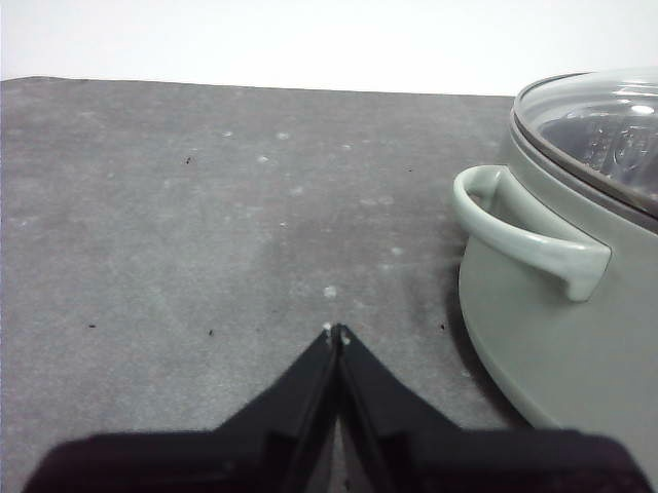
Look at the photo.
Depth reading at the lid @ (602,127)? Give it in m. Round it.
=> The depth at the lid @ (602,127) is 0.30 metres.
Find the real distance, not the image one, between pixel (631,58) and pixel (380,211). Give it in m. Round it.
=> The vector from pixel (631,58) to pixel (380,211) has a length of 0.59 metres.
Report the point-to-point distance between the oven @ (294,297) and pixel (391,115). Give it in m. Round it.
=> This image doesn't seem to have an oven in it.
